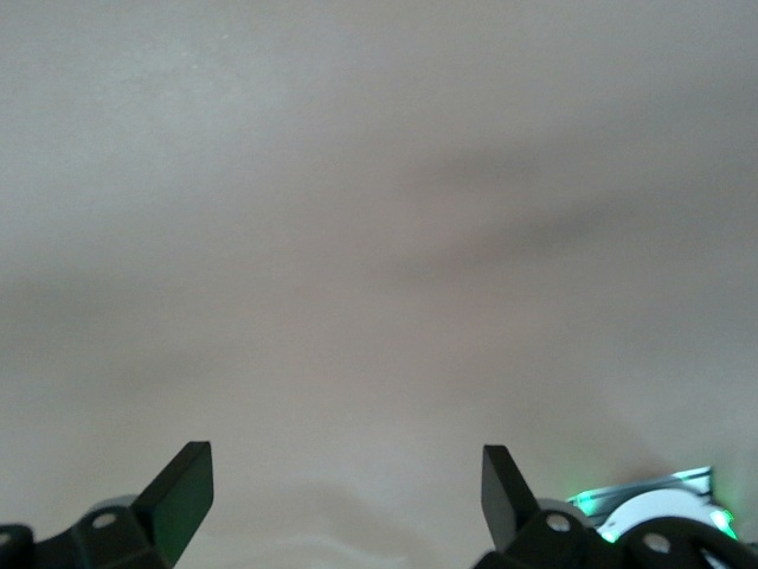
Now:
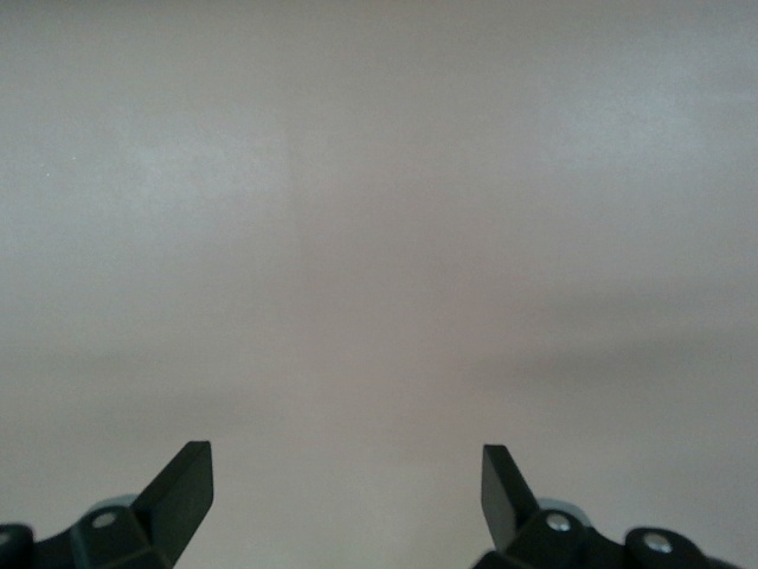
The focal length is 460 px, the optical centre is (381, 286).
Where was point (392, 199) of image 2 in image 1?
[652, 25]
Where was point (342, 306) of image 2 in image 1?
[585, 178]
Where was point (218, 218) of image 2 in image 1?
[425, 90]
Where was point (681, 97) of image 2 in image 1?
out of view
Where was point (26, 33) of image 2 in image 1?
out of view
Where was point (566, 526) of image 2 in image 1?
on the gripper
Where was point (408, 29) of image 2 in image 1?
out of view
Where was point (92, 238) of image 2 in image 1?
[265, 145]
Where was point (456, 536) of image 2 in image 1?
[699, 408]
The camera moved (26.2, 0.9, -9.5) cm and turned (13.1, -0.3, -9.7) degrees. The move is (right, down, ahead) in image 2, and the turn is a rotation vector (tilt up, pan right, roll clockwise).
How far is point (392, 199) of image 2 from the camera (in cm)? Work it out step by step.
In image 1: (652, 25)
Lens distortion: small
Without the rotation = (652, 25) rotated by (-13.1, 0.3, 9.7) degrees = (661, 193)
Shift in x = 661 - 392 = 269 px
Pixels from centre = 661 - 381 = 280 px
Depth = (focal length · move right - pixels from centre · move ahead) / shift = (460 · 26.2 - 280 · (-9.5)) / 269 = (12052 - (-2660)) / 269 = 14712 / 269 = 54.7 cm
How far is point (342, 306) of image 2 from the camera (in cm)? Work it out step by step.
In image 1: (585, 178)
Lens distortion: small
Without the rotation = (585, 178) rotated by (-13.1, 0.3, 9.7) degrees = (590, 320)
Shift in x = 590 - 342 = 248 px
Pixels from centre = 590 - 381 = 209 px
Depth = (focal length · move right - pixels from centre · move ahead) / shift = (460 · 26.2 - 209 · (-9.5)) / 248 = (12052 - (-1985.5)) / 248 = 14037.5 / 248 = 56.6 cm
